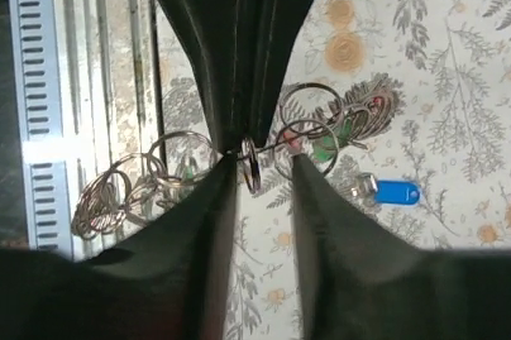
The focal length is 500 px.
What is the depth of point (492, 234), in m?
0.507
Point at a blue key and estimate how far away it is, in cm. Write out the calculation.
Position in the image: (394, 192)
Opposite edges: (378, 190), (420, 194)
Apparent size = √((420 - 378)² + (194 - 190)²) = 42 px
Actual size ≈ 4.3 cm
Distance = focal length · actual size / apparent size = 500 · 4.3 / 42 = 51.2 cm
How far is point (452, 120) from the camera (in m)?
0.501
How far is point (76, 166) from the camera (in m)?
0.470
